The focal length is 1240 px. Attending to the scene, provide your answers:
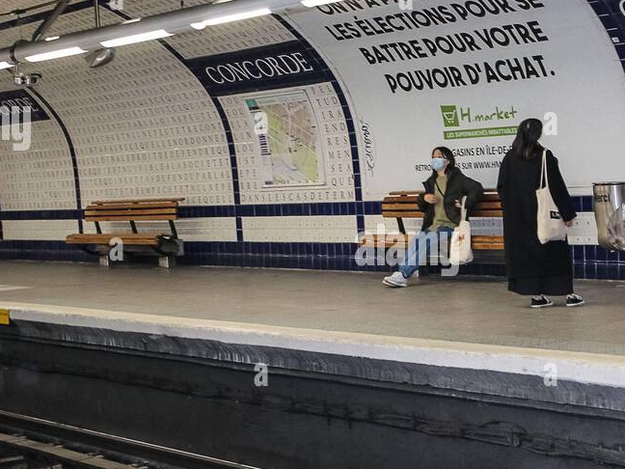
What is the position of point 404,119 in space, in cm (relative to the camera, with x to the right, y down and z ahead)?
(98, -123, 1330)

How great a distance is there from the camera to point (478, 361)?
7.54 m

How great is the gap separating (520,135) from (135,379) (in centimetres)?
389

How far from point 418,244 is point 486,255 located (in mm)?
721

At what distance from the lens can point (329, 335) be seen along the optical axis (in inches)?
344

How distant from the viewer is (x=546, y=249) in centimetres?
990

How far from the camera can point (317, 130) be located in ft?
47.7

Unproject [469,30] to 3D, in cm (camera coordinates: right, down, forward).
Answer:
(149, -194, 1187)

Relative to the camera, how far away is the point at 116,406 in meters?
11.1

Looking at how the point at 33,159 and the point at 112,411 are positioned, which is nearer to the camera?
the point at 112,411

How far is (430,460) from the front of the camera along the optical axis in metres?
8.03

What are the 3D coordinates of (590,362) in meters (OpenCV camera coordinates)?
(1.57, 0.72, 6.89)

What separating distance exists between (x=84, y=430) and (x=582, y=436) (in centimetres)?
495

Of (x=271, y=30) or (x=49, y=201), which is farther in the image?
(x=49, y=201)

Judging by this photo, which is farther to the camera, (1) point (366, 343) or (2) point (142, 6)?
(2) point (142, 6)

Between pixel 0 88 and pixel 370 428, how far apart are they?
43.3 ft

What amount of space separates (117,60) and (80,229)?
13.5 feet

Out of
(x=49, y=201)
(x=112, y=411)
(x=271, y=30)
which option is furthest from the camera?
(x=49, y=201)

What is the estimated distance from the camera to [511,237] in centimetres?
1005

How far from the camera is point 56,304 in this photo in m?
12.7

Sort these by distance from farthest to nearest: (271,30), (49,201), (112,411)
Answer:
(49,201) → (271,30) → (112,411)

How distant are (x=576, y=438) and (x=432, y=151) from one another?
6.09 meters

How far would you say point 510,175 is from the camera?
10.1 meters
